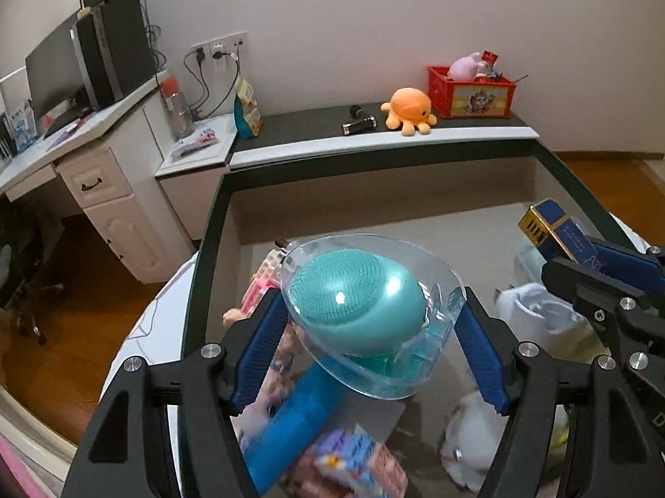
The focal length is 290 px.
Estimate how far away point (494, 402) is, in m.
0.062
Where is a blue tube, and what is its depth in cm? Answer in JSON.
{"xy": [293, 425], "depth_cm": 8.8}
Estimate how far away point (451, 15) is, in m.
0.961
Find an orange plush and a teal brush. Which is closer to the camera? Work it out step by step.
Orange plush: pixel (411, 111), depth ~ 93.5 cm
Teal brush: pixel (359, 302), depth ~ 8.8 cm
Compare the depths: 8.8 < 93.5
Answer: teal brush
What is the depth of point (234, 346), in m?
0.075
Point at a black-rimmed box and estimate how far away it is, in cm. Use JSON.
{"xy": [211, 245], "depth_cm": 16.4}
